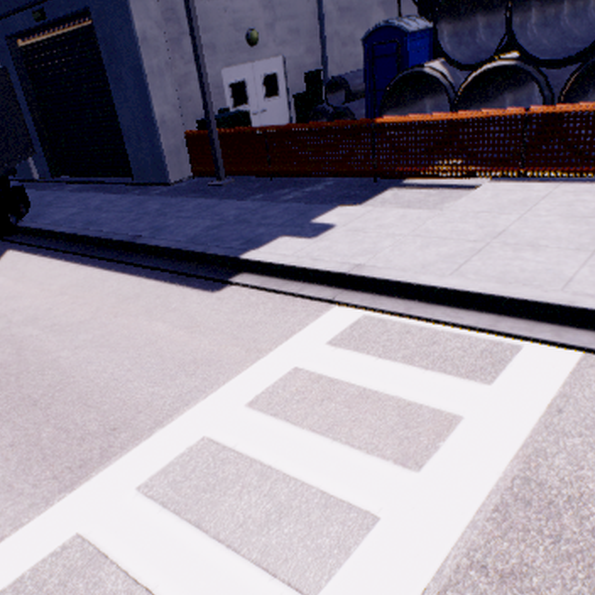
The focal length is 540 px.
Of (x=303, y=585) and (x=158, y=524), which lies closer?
(x=303, y=585)

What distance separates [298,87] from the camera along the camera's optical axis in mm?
19750

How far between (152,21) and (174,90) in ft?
5.41

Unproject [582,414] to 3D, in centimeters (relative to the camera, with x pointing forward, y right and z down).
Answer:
(465, 234, 101)

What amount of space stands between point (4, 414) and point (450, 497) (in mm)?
4726

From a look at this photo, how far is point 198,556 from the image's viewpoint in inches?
142

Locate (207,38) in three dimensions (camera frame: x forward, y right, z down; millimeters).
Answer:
(16306, -2672, -7213)

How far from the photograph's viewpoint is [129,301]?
27.2 feet

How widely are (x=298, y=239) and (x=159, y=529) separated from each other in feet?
19.6

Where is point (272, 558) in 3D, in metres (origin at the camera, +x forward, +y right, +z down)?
(3.54, -0.17, 1.82)

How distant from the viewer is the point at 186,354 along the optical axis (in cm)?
646

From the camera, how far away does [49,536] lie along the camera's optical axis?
3.90m

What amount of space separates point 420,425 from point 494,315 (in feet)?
6.92

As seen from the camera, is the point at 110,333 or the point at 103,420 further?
the point at 110,333

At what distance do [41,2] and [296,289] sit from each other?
14.0 metres

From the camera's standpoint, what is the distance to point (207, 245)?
938 centimetres

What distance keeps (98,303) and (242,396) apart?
402cm

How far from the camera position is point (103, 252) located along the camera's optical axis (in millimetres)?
10681

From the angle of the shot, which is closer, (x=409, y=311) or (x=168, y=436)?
(x=168, y=436)

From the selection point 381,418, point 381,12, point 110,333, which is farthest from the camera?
point 381,12

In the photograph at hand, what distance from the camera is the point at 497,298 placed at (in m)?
6.29

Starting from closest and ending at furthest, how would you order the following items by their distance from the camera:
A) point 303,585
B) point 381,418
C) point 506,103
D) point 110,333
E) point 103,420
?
point 303,585 < point 381,418 < point 103,420 < point 110,333 < point 506,103

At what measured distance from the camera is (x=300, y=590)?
10.8ft
